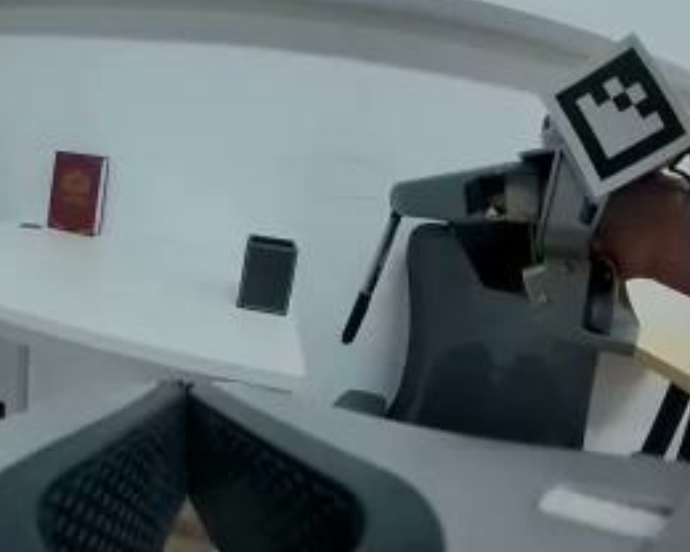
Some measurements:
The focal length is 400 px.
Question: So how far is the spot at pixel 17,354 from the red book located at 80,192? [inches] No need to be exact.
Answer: 23

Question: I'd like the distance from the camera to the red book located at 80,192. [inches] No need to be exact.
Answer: 34

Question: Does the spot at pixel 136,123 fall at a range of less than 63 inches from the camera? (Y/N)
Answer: Y

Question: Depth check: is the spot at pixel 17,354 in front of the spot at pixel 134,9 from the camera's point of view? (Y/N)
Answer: N

